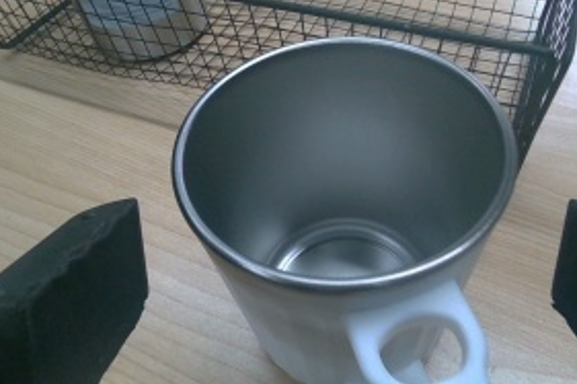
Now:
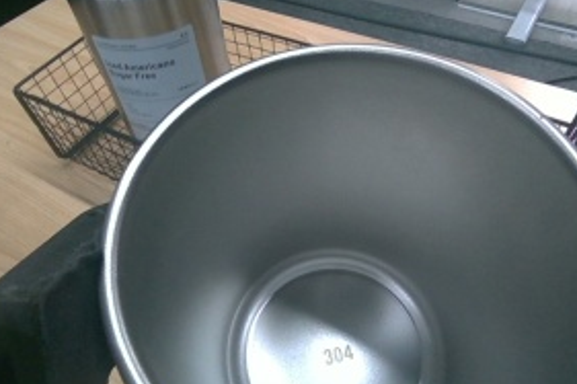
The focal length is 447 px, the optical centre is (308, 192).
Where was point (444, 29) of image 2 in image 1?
out of view
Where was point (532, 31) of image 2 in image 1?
out of view
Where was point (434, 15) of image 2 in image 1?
out of view
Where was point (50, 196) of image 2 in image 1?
out of view
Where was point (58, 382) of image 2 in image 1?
on the gripper
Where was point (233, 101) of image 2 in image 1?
moved
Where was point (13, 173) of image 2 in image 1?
out of view
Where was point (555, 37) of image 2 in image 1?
out of view
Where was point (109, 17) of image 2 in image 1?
out of view
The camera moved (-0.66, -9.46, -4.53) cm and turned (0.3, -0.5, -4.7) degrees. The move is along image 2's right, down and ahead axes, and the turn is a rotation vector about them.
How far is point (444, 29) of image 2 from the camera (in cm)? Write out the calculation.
In image 1: out of view, so can't triangulate
Depth by eye ~ 158.4 cm
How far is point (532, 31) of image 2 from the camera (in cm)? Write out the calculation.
In image 1: out of view, so can't triangulate
Depth by eye ~ 156.0 cm
